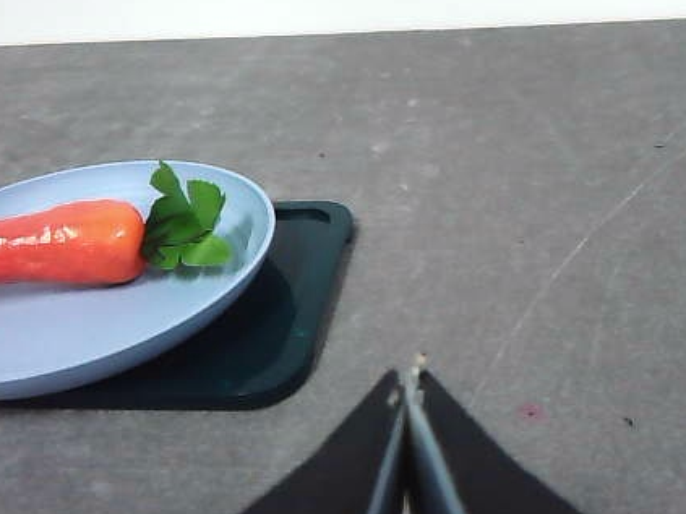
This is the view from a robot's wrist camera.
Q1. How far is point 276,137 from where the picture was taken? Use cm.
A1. 54.7

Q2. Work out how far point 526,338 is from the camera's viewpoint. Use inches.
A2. 12.8

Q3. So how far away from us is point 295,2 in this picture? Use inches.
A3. 29.5

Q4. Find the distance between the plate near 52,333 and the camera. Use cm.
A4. 35.8

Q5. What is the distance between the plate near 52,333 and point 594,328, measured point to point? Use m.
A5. 0.252

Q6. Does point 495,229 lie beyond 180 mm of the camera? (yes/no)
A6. yes

